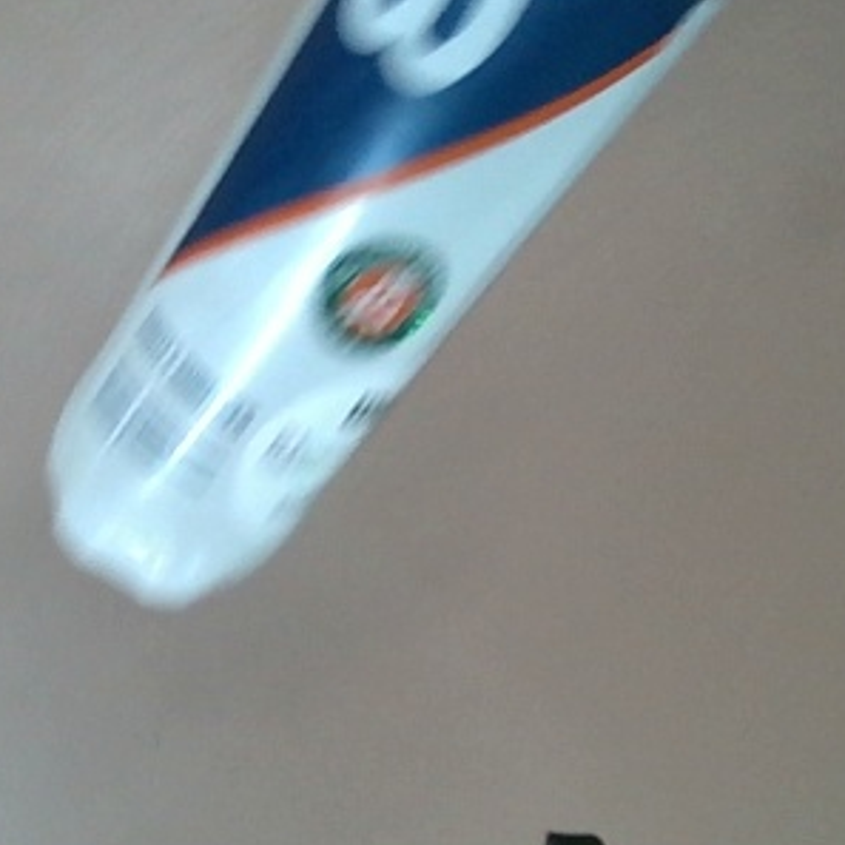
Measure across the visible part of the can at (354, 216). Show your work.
True size ~ 6.7 cm
Endpoints: (243, 132), (472, 306)
Apparent size = sqrt((472 - 243)**2 + (306 - 132)**2) = 288 px
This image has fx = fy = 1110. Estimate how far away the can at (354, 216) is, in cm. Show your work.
Depth = focal length * true size / apparent size = 1110 * 6.7 / 288 = 25.8 cm
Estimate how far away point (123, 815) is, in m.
0.471
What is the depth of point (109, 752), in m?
0.452
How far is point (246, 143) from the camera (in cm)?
25.4
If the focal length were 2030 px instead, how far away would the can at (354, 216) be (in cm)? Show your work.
Depth = focal length * true size / apparent size = 2030 * 6.7 / 288 = 47.2 cm
